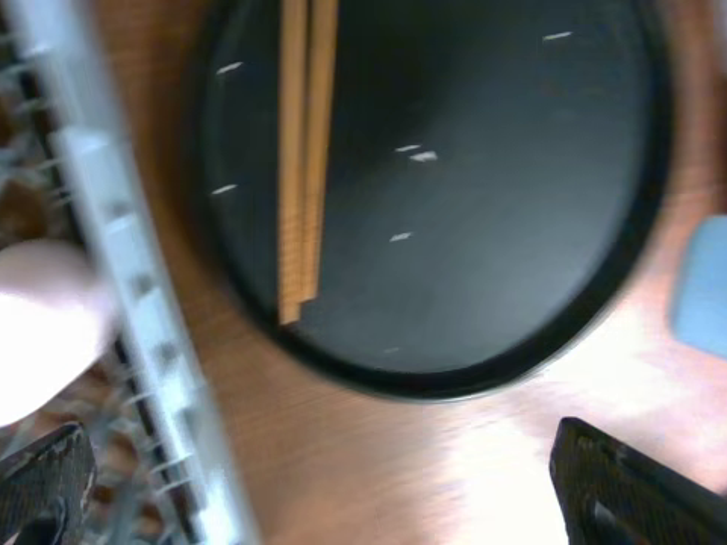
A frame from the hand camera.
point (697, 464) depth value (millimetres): 496
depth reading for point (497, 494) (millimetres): 428
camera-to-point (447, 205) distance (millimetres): 356
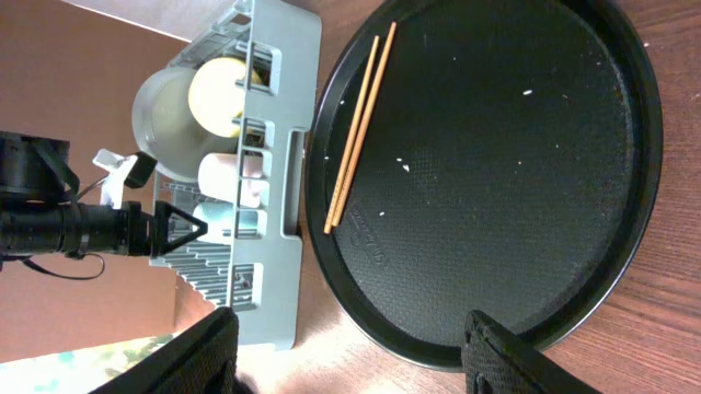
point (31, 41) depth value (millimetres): 718
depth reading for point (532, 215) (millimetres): 265
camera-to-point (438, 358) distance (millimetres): 311
